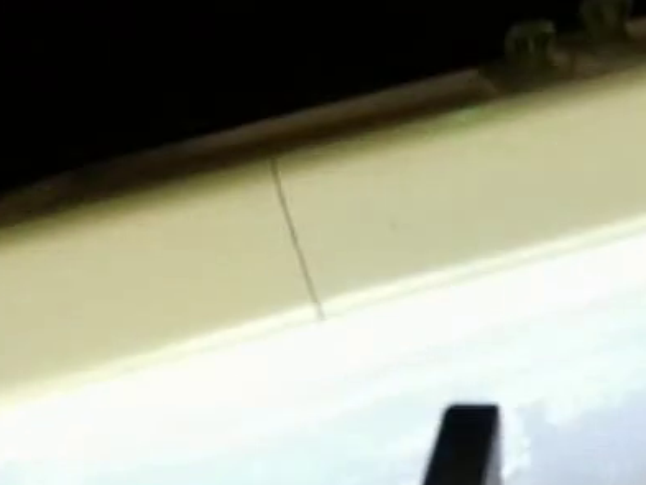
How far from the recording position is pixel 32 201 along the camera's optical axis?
42.3cm

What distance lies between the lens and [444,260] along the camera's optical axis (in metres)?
0.394

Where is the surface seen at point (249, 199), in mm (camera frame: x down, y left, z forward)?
(-13, 21, 387)

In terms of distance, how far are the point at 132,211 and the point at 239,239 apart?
32 mm

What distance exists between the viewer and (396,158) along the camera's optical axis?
387 mm

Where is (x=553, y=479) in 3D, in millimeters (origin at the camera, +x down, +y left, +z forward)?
(117, -112, 580)

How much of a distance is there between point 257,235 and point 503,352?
205mm

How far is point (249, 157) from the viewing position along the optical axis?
0.397 metres

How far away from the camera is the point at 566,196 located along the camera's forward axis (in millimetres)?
388

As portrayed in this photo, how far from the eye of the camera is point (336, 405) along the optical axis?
1.855 feet

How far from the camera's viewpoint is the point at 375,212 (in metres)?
0.393

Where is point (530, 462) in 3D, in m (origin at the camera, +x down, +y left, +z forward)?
(0.108, -0.100, 0.578)

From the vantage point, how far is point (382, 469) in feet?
1.899

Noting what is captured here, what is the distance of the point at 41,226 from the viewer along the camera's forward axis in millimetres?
395

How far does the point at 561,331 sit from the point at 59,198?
9.59 inches
